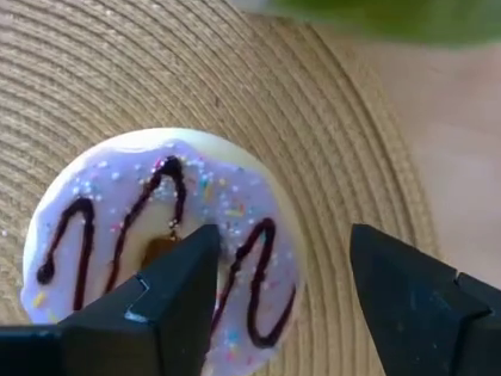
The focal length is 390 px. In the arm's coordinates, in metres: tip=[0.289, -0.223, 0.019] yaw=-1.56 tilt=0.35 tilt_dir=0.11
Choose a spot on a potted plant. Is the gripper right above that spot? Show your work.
Potted plant: pixel (437, 4)
Going straight down, the gripper lands at: (293, 245)
Offset right in the picture ≈ 0.050 m
Offset up in the picture ≈ 0.078 m
Picture right, in the arm's axes = (cos(yaw), sin(yaw)) = (cos(-1.56), sin(-1.56)) = (0.011, -1.000)
Picture up, in the arm's axes = (-sin(yaw), cos(yaw)) = (1.000, 0.011)
Move = offset right × picture right + offset up × picture up = 0.050 × (0.011, -1.000) + 0.078 × (1.000, 0.011) = (0.079, -0.049) m
Target = tip + move = (0.289, -0.223) + (0.079, -0.049) = (0.368, -0.272) m
Length of the move = √(0.079² + (-0.049)²) = 0.093 m
Lined up (within 0.02 m)? 0.093 ≥ 0.02, so no
